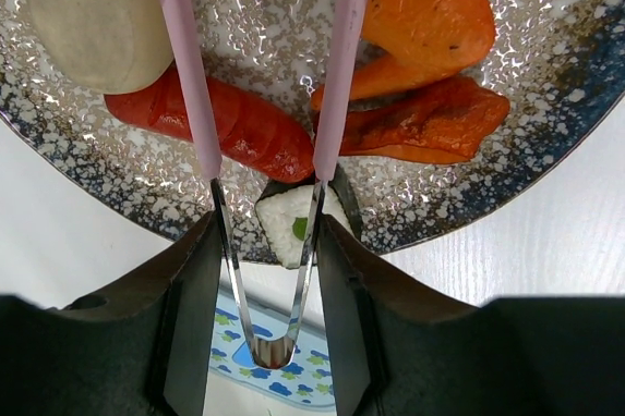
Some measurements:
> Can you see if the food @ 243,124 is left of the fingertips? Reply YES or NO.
YES.
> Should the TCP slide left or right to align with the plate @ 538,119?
Hmm, right.
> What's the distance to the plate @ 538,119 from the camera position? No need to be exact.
I'd say 6 in.
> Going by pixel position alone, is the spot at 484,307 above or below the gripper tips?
The spot at 484,307 appears below the gripper tips in the 2D image.
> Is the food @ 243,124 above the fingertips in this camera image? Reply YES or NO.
YES.
